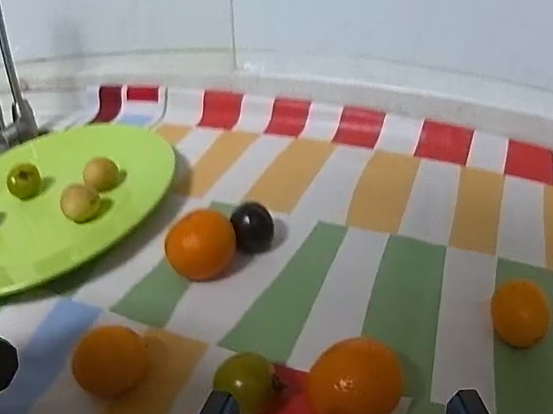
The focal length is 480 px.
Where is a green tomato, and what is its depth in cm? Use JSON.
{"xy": [248, 382], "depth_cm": 19.0}
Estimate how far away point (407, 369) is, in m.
0.223
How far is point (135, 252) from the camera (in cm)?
28.1
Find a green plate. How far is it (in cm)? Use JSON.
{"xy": [140, 160], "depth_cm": 34.3}
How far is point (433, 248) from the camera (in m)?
0.292
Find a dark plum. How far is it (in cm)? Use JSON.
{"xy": [252, 226], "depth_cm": 27.2}
